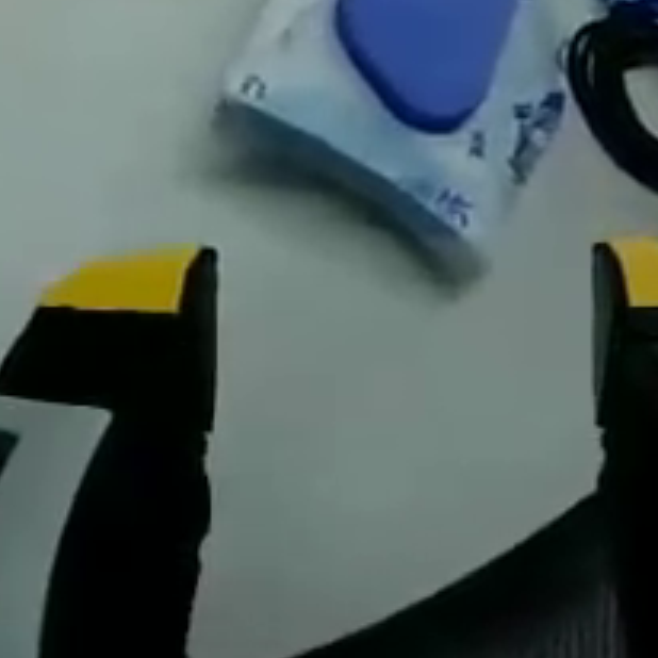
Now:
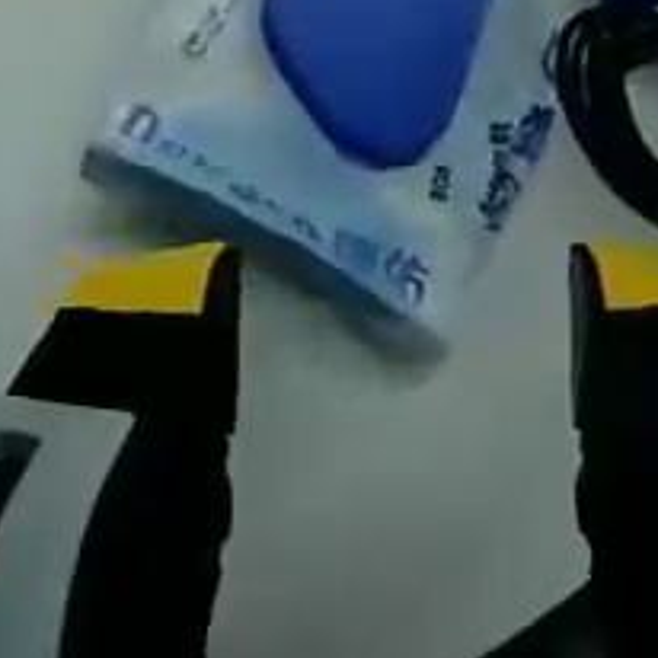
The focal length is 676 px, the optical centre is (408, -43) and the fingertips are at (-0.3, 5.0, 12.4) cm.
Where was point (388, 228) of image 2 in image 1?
[436, 174]
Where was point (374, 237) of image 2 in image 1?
[427, 181]
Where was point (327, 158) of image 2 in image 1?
[388, 122]
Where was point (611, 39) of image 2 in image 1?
[614, 45]
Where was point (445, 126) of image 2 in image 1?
[480, 103]
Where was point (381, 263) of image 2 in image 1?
[433, 199]
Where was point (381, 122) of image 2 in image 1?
[430, 99]
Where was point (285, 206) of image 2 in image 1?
[356, 156]
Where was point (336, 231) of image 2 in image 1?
[398, 175]
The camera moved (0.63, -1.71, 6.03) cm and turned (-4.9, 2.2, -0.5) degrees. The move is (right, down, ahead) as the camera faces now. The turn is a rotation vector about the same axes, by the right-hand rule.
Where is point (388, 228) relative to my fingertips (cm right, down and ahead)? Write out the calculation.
Same point in image 1: (436, 174)
Lens distortion: large, but it mostly cancels out here
Without the rotation = (436, 174) rotated by (4.9, -2.2, 0.5) degrees = (408, 112)
Disparity in y = 112 - 228 = -116 px
Pixels from centre = 112 - (-43) = 155 px
Depth = (focal length × move down - pixels from centre × move ahead) / disparity = (676 × (-1.71) - 155 × 6.03) / (-116) = (-1155.96 - 934.65) / (-116) = -2090.61 / (-116) = 18.0 cm
Right of the camera ≈ -0.6 cm
Down from the camera ≈ 7.7 cm
From the fingertips = (right, down, depth) - fingertips = (-0.6, 7.7, 18.0) - (-0.3, 5.0, 12.4) = (-0.3, 2.7, 5.6) cm
Would closing now pinch that exact spot? no
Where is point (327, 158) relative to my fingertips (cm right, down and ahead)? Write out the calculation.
Same point in image 1: (388, 122)
Lens distortion: small
Without the rotation = (388, 122) rotated by (4.9, -2.2, 0.5) degrees = (361, 62)
Disparity in y = 62 - 158 = -96 px
Pixels from centre = 62 - (-43) = 105 px
Depth = (focal length × move down - pixels from centre × move ahead) / disparity = (676 × (-1.71) - 105 × 6.03) / (-96) = (-1155.96 - 633.15) / (-96) = -1789.11 / (-96) = 18.6 cm
Right of the camera ≈ -2.3 cm
Down from the camera ≈ 5.7 cm
From the fingertips = (right, down, depth) - fingertips = (-2.3, 5.7, 18.6) - (-0.3, 5.0, 12.4) = (-2.0, 0.7, 6.2) cm
Would closing now pinch that exact spot? no
